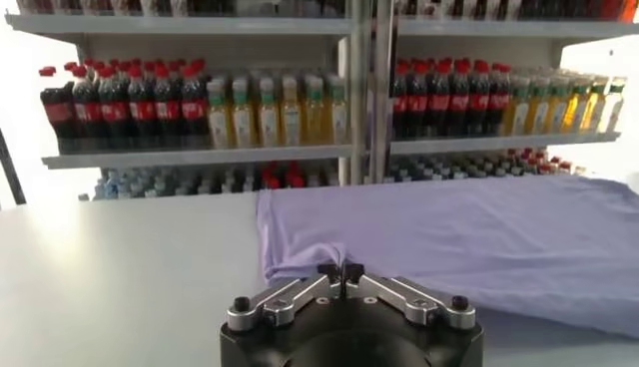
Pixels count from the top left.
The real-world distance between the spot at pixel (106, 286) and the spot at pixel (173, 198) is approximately 20 centimetres.
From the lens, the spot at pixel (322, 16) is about 96 centimetres away.
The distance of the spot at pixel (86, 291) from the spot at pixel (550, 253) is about 47 centimetres.
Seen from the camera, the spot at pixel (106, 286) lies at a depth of 29 centimetres.
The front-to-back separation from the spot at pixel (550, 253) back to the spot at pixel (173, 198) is 12 centimetres.
